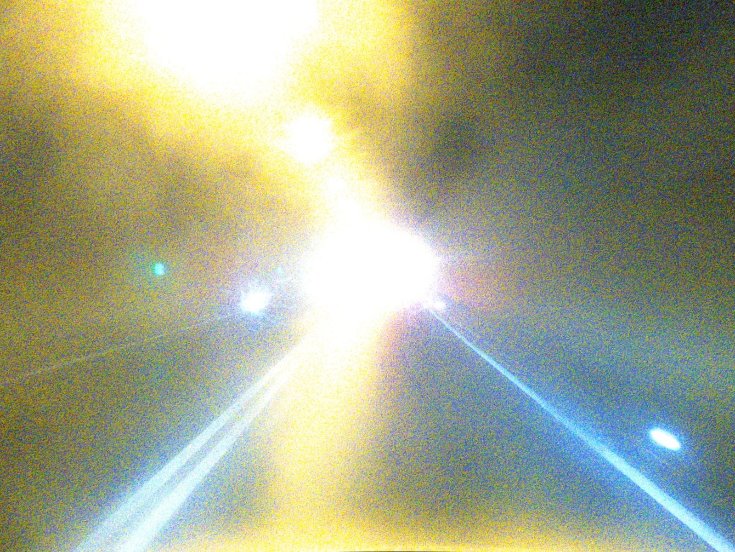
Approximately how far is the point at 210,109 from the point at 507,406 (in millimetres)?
11495

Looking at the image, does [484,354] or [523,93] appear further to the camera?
[523,93]

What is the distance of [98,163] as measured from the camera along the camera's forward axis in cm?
1730

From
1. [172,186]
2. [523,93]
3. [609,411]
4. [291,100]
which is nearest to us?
[609,411]

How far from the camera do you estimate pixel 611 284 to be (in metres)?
11.8

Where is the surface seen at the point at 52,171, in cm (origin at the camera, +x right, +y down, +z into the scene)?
(-631, -199, 1511)

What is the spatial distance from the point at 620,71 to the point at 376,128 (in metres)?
10.0

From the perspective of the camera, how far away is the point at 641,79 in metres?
9.77

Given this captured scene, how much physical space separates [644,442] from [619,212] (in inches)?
232

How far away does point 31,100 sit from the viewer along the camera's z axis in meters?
13.4

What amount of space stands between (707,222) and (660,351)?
181cm

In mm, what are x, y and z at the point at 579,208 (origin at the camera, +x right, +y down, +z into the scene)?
(4028, -1217, 13919)

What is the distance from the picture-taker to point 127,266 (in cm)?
1998

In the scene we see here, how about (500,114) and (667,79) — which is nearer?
(667,79)

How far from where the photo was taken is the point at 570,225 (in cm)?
1419

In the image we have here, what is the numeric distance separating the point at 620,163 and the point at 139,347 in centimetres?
1009

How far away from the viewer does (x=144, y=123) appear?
1742cm

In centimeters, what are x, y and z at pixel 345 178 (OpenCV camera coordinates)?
(-90, -377, 3031)

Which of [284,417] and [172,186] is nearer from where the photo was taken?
[284,417]

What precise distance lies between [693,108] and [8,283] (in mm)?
11683

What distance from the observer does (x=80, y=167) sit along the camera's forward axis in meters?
16.4

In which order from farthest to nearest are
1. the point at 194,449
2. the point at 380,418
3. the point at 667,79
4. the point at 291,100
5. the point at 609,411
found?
the point at 291,100, the point at 667,79, the point at 380,418, the point at 609,411, the point at 194,449

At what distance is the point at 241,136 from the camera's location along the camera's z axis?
808 inches
